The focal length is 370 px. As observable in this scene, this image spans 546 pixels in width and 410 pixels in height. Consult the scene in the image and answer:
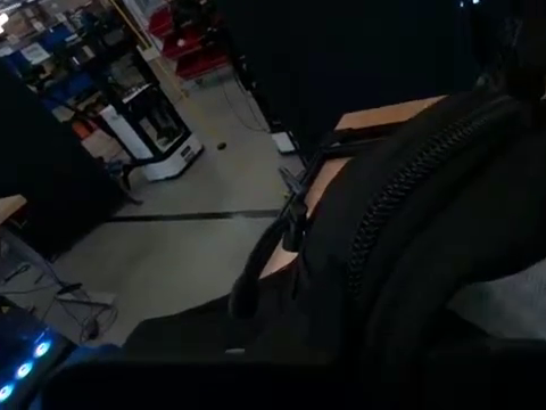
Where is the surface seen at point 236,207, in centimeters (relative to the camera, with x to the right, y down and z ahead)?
(-26.7, 2.2, 278.9)

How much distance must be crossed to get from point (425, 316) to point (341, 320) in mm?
15

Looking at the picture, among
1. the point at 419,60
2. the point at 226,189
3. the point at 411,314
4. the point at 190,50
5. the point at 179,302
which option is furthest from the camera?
the point at 190,50

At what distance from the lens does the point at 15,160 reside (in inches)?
126.06

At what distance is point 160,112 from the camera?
371.8 centimetres

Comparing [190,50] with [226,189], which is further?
[190,50]

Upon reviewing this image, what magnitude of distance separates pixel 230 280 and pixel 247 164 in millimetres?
1349

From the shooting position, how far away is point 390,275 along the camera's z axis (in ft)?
0.286

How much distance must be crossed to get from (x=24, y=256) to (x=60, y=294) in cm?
53.1

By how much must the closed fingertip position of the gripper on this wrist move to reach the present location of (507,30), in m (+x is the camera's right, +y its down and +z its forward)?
(0.294, -0.256, 0.356)

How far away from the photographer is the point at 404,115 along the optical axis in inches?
29.56

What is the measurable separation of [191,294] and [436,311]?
2313 mm

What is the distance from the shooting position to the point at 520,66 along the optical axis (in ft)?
1.539

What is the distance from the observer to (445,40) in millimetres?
1077

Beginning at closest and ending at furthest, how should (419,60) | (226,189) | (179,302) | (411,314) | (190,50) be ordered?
(411,314) < (419,60) < (179,302) < (226,189) < (190,50)

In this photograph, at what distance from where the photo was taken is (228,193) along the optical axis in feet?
9.903

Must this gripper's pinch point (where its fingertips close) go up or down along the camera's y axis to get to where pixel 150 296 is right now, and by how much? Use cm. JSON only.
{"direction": "down", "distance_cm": 56.8}

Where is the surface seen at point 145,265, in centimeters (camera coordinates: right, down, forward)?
(-91.8, 44.3, 276.9)

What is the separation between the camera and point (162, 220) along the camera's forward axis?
321.5cm

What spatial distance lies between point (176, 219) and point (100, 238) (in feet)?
2.930

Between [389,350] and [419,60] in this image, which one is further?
[419,60]

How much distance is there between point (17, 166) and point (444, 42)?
3.372 m

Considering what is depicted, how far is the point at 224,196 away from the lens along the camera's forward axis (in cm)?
301.5

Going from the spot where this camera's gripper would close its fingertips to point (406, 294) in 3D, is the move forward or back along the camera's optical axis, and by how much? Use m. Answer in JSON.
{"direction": "back", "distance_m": 0.033}

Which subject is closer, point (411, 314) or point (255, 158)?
point (411, 314)

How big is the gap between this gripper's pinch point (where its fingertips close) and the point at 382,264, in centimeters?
1.8

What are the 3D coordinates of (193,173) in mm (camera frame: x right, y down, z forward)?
(-750, -300, 3653)
